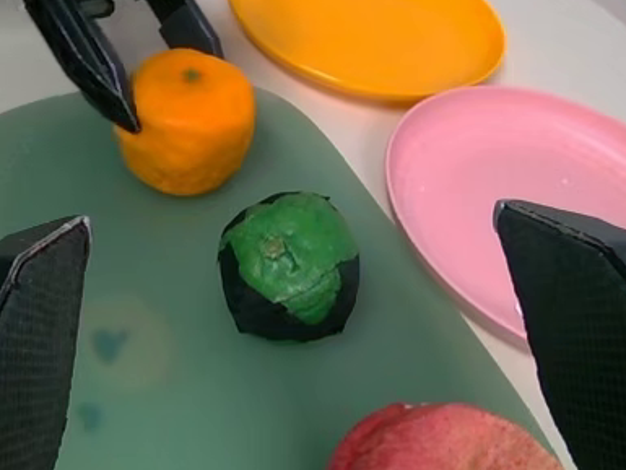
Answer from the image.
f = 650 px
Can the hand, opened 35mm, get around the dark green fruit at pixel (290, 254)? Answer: no
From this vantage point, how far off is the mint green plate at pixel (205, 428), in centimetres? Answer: 24.5cm
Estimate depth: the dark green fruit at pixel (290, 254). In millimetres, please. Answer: 240mm
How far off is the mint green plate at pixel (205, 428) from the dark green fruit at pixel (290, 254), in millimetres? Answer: 74mm
